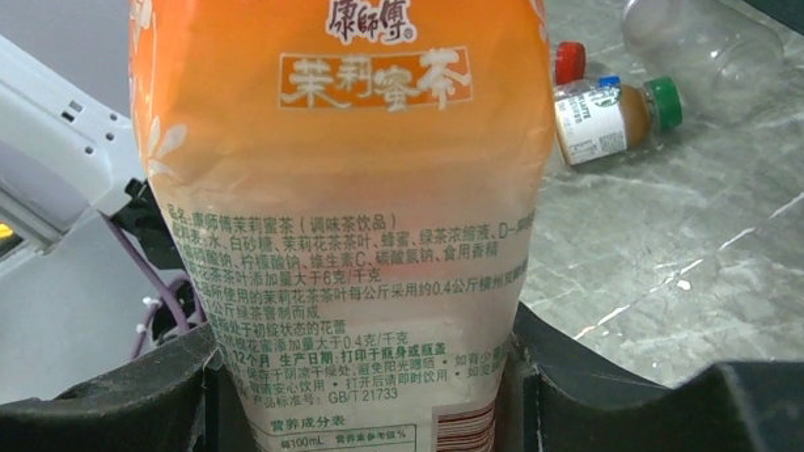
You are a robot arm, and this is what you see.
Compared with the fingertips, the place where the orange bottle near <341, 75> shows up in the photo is higher.
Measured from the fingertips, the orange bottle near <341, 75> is 8.6cm away.
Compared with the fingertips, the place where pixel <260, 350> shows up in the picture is lower.
